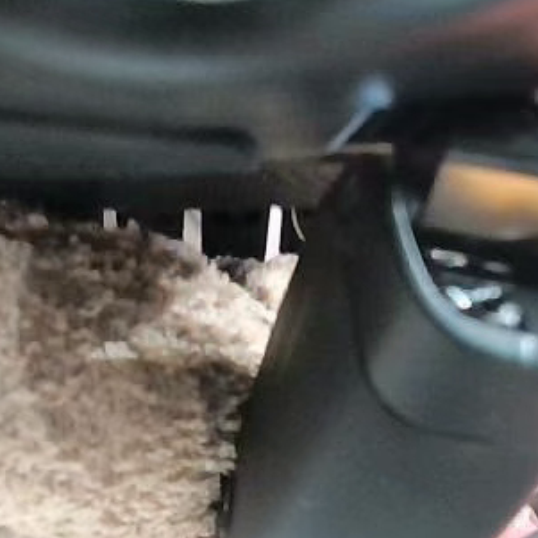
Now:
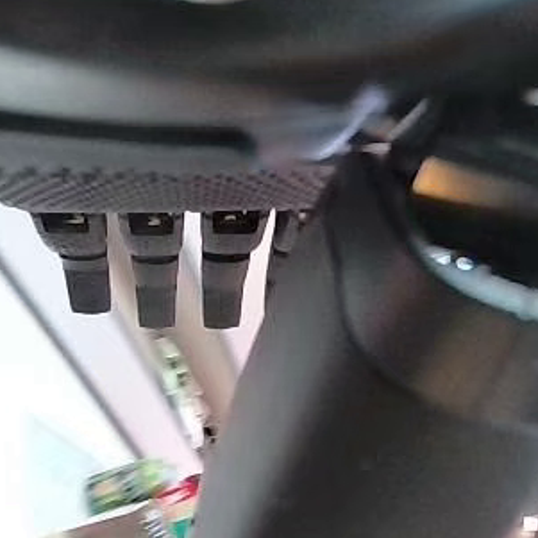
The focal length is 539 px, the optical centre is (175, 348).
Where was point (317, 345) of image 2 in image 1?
on the gripper
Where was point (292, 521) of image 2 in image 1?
on the gripper
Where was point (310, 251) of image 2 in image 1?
on the gripper
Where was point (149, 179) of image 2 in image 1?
on the gripper
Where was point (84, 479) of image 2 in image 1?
hidden
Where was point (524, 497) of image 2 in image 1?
on the gripper
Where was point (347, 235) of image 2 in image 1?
on the gripper
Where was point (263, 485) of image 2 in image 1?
on the gripper
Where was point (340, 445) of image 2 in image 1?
on the gripper
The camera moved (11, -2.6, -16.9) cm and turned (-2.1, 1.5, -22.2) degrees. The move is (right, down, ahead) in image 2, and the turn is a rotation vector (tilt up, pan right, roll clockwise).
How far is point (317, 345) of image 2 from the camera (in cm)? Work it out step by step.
Same point in image 1: it moves with the camera, so can't triangulate
Depth by eye ≈ 6.2 cm
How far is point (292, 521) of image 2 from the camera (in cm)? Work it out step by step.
Same point in image 1: it moves with the camera, so can't triangulate
Depth by eye ≈ 7.1 cm
